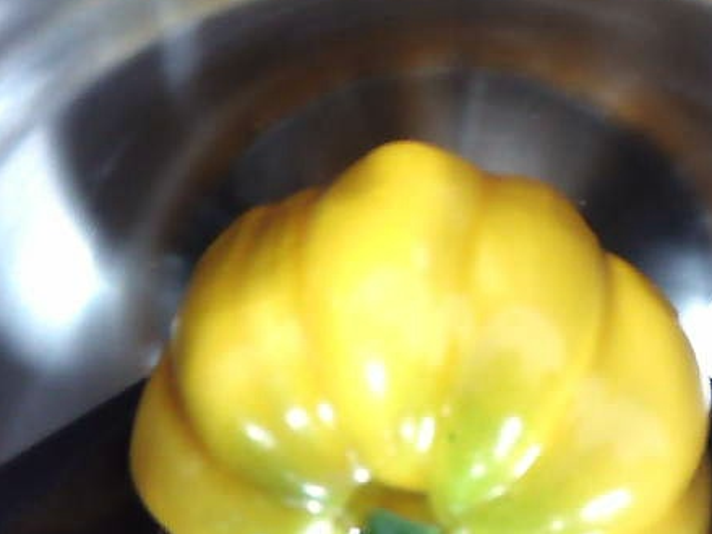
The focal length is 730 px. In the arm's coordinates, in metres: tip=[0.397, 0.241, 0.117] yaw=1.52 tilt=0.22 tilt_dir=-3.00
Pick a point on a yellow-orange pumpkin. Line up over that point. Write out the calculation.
Yellow-orange pumpkin: at (411, 309)
Going straight down, the gripper lands at: (429, 382)
Offset right in the image ~ -0.001 m
Offset up in the image ~ 0.027 m
Image right, in the arm's axes = (cos(yaw), sin(yaw)) = (cos(1.52), sin(1.52)) = (0.051, 0.999)
Image up, in the arm's axes = (-sin(yaw), cos(yaw)) = (-0.999, 0.051)
Move = offset right * image right + offset up * image up = -0.001 * (0.051, 0.999) + 0.027 * (-0.999, 0.051) = (-0.027, 0.000) m
Goal = tip + move = (0.397, 0.241) + (-0.027, 0.000) = (0.370, 0.241) m
Distance to move = sqrt((-0.027)**2 + 0.000**2) = 0.027 m
Lined up already (within 0.02 m)? 0.027 >= 0.02, so no
